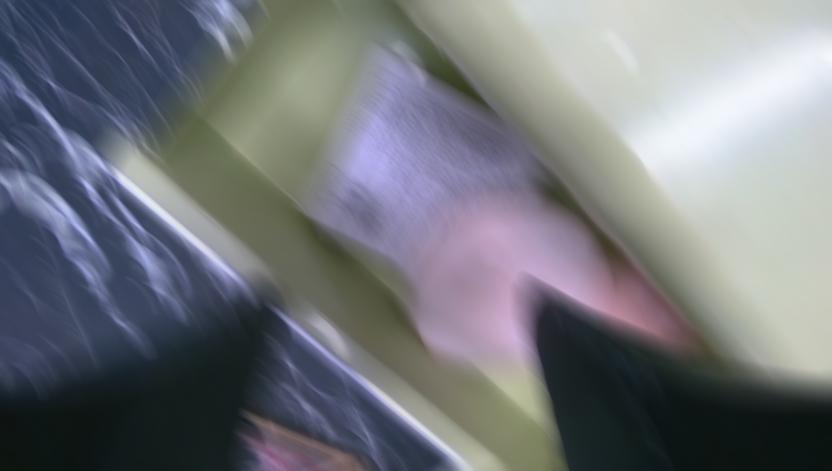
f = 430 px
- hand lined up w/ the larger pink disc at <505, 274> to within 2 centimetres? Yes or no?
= No.
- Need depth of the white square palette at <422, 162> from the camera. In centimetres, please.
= 17.5
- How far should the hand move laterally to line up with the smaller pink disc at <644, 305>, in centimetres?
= 11.1 to the right
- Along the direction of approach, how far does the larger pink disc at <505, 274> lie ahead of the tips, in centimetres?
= 2.0
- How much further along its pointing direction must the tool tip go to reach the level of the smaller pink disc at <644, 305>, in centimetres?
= 1.9
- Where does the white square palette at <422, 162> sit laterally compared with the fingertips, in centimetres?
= 0.8 to the right
